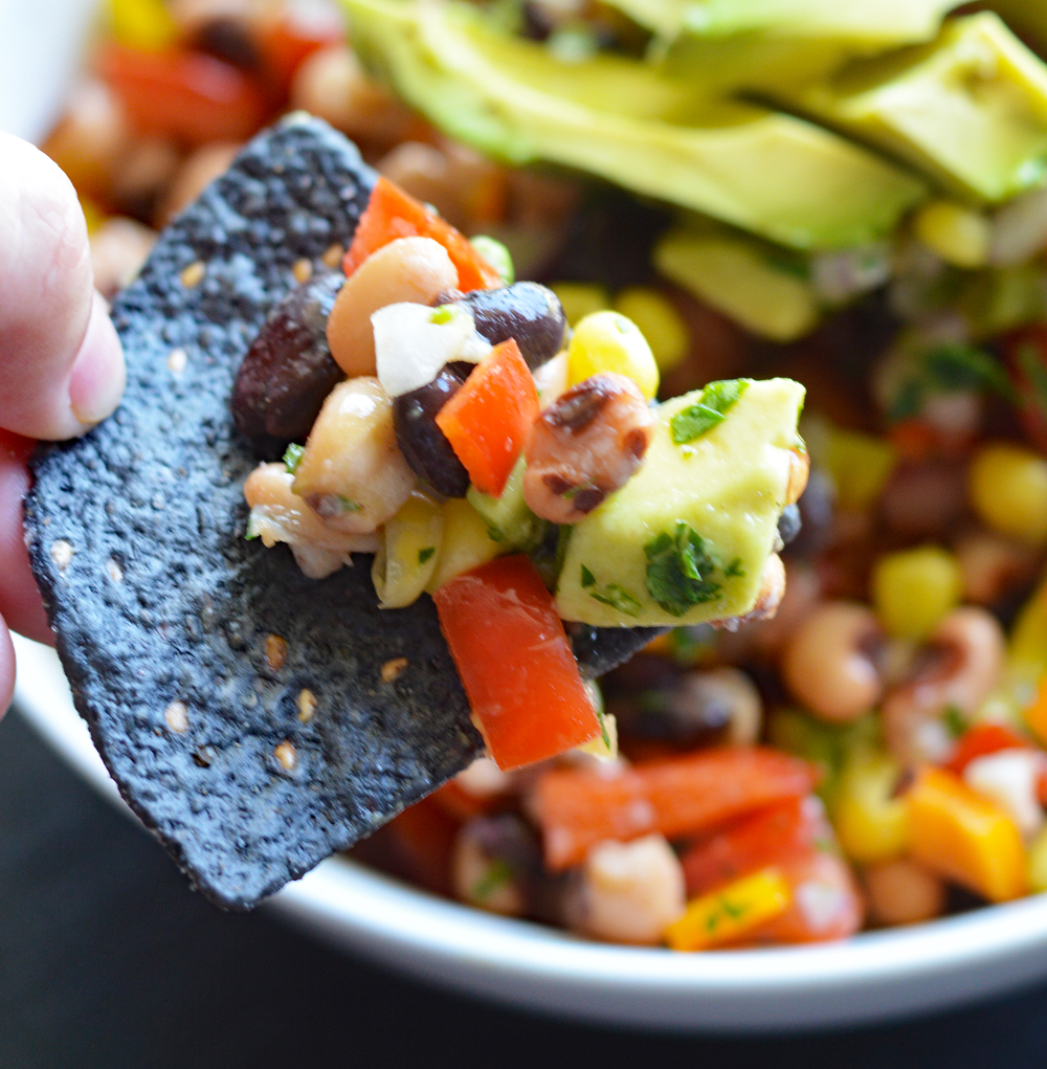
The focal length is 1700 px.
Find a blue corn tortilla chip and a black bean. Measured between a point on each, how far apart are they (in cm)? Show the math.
Blue corn tortilla chip: pixel (218, 608), depth ≈ 12.4 cm
Black bean: pixel (288, 368), depth ≈ 12.5 cm
Gap across the image ≈ 1.8 cm
Depth gap = 12.5 - 12.4 = 0.1 cm
Total distance = √(gap across the image² + depth gap²) = √(1.8² + 0.1²) = 1.8 cm
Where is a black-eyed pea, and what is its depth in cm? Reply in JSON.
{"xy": [354, 460], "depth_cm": 11.7}
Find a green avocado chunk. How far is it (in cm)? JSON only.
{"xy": [689, 513], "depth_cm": 11.3}
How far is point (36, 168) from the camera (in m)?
0.12
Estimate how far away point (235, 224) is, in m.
0.14
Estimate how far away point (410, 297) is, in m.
0.12
